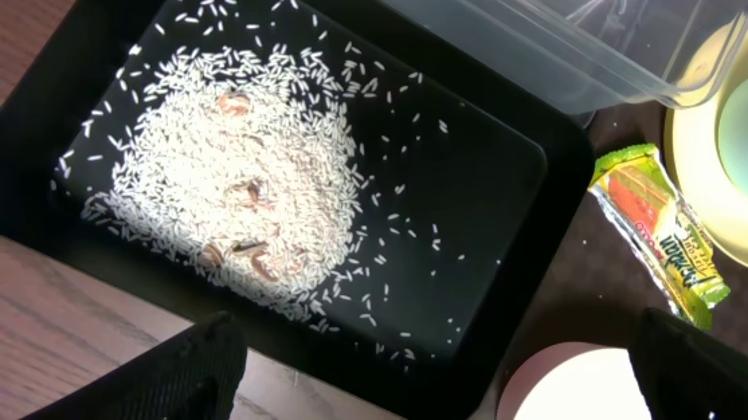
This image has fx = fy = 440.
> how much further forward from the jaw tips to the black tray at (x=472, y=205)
Roughly 171 millimetres.
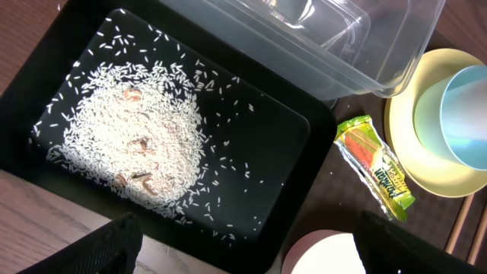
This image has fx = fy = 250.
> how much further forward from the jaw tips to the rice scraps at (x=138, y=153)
Roughly 145 millimetres.
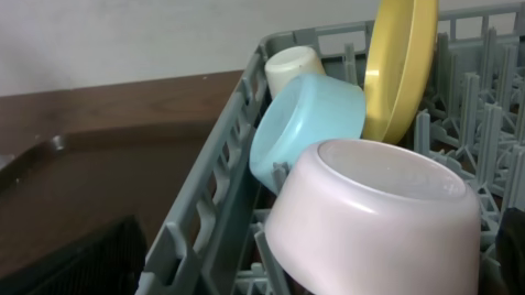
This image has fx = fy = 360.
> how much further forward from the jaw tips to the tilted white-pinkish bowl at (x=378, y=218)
Roughly 48 millimetres.
